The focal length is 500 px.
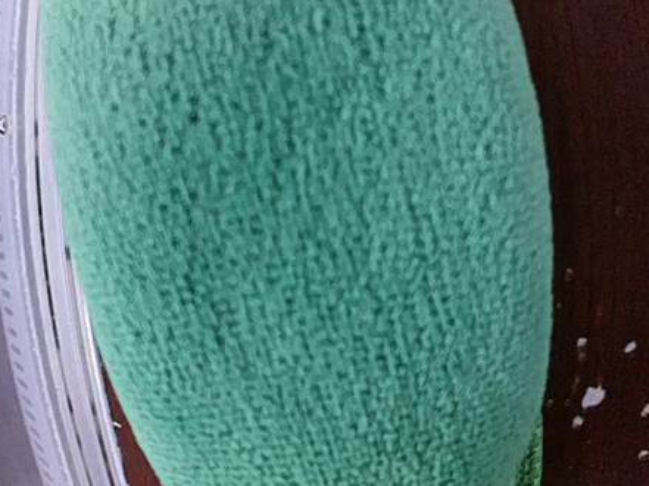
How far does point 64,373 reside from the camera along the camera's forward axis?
22.1 cm

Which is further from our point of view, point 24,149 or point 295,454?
point 24,149

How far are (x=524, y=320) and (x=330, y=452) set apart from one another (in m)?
0.025

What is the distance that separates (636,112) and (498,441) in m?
0.060

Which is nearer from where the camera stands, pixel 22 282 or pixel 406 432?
pixel 406 432

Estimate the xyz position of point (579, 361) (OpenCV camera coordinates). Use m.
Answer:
(0.048, 0.022, 0.084)

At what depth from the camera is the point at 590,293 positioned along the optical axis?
0.267 feet

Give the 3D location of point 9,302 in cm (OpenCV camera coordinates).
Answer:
(-18.8, 3.4, 25.6)

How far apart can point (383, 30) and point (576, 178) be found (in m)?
0.055

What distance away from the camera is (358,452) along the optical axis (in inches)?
1.93

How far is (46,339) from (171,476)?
8.41 inches

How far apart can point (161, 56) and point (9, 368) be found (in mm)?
323

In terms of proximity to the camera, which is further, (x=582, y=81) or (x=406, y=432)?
(x=582, y=81)

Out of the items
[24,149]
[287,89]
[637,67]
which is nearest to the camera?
[287,89]

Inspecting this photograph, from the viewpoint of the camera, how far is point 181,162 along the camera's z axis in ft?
0.152

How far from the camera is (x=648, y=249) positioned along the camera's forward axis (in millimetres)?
74

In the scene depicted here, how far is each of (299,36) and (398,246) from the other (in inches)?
0.86

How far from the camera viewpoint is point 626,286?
0.077 m

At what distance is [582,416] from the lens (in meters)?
0.084

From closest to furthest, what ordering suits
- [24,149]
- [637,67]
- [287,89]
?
[287,89] → [637,67] → [24,149]

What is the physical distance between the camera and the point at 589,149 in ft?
0.257

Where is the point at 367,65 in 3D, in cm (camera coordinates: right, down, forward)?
(0.4, -1.6, 4.4)

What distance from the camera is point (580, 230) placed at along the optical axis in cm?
8.1
